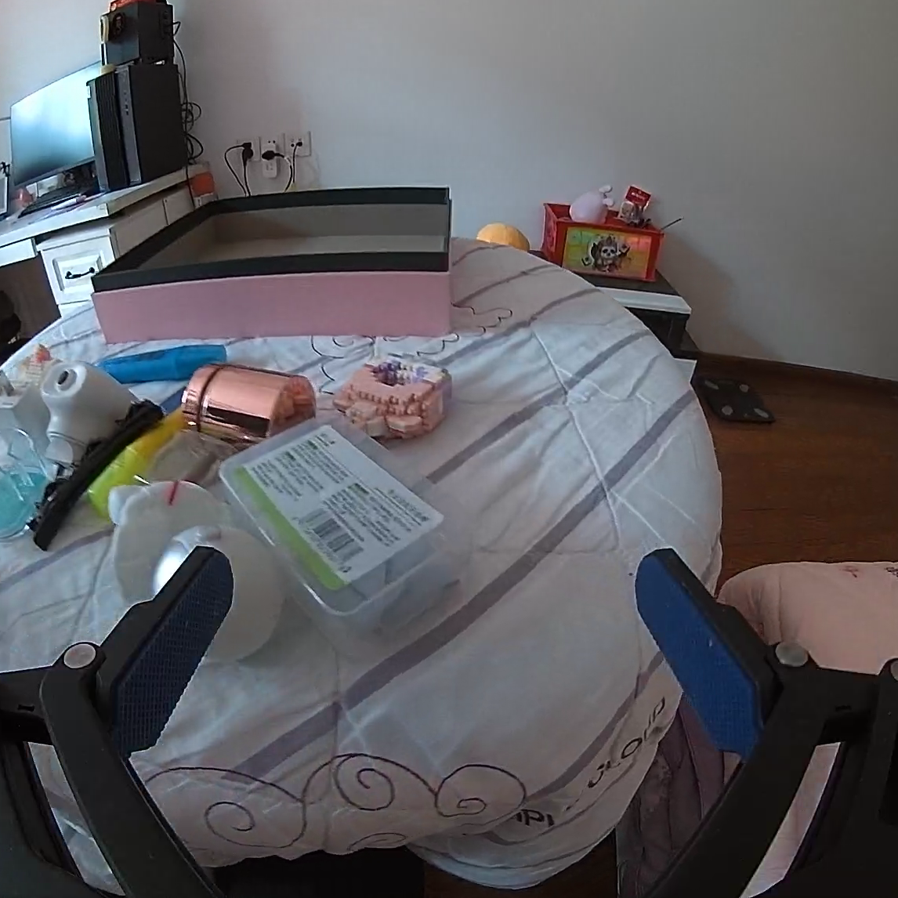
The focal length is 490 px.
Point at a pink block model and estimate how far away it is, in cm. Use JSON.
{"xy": [397, 398], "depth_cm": 22.8}
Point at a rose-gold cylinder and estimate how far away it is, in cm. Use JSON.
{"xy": [248, 403], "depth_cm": 20.1}
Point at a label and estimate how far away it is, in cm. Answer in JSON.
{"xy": [338, 508], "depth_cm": 15.7}
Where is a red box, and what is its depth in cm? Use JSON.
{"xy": [601, 249], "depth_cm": 125.2}
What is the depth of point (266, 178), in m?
1.359
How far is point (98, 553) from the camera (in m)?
0.169
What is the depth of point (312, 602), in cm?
13.5
